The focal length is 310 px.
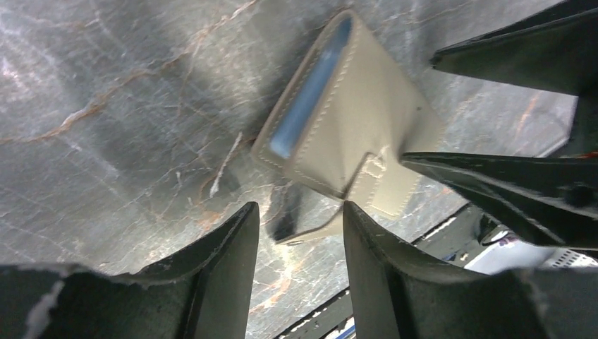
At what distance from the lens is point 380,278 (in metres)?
0.07

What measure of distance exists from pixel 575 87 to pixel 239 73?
172 mm

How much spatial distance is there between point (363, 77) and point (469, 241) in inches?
11.86

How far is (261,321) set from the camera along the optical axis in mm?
215

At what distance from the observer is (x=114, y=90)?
0.346 feet

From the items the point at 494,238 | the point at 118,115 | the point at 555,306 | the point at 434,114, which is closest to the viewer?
the point at 555,306

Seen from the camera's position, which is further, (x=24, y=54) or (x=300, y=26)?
(x=300, y=26)

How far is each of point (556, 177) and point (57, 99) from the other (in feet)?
0.57

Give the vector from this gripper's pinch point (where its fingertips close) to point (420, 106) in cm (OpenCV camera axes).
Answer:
(6.7, -5.4, 1.9)

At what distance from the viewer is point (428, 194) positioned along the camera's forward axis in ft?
0.84

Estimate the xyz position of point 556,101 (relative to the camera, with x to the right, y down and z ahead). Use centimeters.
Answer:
(25.7, -7.0, 30.8)

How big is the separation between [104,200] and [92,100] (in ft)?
0.13

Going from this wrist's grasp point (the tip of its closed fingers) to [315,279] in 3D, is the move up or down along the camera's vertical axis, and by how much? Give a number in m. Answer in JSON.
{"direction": "down", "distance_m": 0.062}

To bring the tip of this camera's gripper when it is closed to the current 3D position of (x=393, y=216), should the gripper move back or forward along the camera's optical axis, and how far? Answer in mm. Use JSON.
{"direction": "forward", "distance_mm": 41}

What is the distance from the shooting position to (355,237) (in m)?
0.11

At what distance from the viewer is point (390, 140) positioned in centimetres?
16.0

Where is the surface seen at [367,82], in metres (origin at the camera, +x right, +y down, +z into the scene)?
(0.028, -0.039, 0.136)

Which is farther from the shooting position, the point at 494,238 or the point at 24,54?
the point at 494,238

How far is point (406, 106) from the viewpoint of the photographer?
160 millimetres

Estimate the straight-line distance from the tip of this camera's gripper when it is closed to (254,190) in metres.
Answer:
0.03

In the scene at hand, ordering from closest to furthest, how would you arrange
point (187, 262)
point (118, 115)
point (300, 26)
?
1. point (187, 262)
2. point (118, 115)
3. point (300, 26)

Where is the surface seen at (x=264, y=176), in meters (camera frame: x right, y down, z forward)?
(-0.020, 0.003, 0.157)

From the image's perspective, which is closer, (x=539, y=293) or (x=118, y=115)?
(x=539, y=293)

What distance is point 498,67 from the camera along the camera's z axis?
0.530 feet

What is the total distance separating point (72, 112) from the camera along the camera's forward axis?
4.02 inches
